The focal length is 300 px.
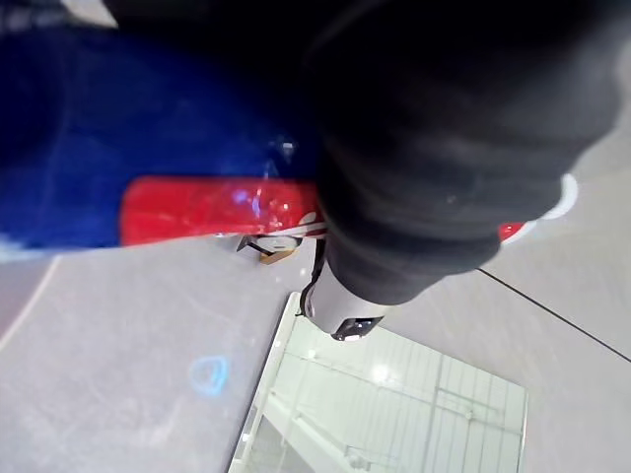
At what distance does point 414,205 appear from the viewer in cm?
6.7

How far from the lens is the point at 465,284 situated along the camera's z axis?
25.12 inches

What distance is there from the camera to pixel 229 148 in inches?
3.02

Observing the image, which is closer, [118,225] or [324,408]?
[118,225]

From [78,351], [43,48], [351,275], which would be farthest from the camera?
[78,351]

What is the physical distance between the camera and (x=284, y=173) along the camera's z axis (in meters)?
0.081

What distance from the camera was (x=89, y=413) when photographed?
0.290 m

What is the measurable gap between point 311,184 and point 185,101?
35mm

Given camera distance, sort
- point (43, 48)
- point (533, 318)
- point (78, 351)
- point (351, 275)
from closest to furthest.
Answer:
point (43, 48)
point (351, 275)
point (78, 351)
point (533, 318)

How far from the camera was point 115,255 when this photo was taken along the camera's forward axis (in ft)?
1.046

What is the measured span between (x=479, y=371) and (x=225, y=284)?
563 millimetres

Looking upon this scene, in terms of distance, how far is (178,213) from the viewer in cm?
7.6

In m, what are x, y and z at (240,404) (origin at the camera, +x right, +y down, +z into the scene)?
(-0.099, 0.183, 0.354)

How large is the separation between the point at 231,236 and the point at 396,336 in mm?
344

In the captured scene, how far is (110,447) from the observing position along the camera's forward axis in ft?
0.963

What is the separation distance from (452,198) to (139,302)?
35.0 cm

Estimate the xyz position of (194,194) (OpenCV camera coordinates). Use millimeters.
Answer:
(-33, -14, 75)

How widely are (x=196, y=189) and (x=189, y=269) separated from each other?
0.306 metres

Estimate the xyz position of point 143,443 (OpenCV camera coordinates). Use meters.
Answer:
(-0.184, 0.199, 0.307)

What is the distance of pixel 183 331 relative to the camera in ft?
1.111

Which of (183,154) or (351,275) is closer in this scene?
(183,154)
